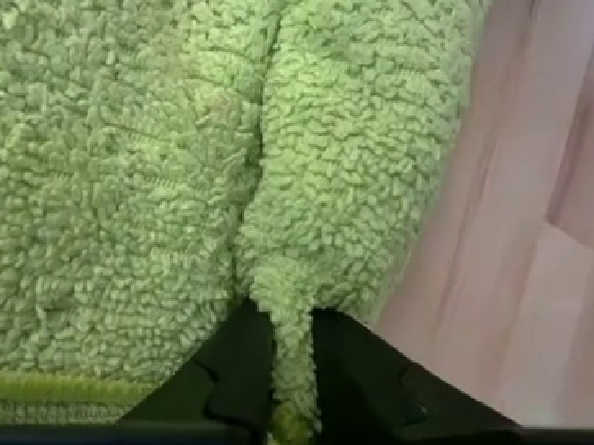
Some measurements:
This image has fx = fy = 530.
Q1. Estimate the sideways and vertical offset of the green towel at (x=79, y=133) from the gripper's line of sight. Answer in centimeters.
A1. left 3.3 / up 4.3

